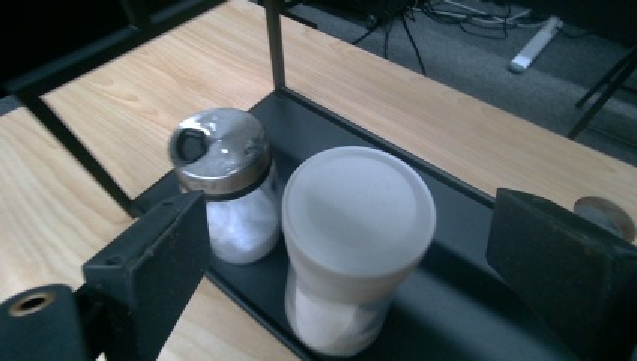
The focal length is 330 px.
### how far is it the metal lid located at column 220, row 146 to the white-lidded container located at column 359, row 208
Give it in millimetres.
Roughly 92 mm.

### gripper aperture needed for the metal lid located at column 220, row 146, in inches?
My estimate is 2.0 in.

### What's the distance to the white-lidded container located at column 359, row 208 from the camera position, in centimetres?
Somewhere near 11.6 cm.

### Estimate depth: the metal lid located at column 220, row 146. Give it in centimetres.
Close to 17.3 cm.

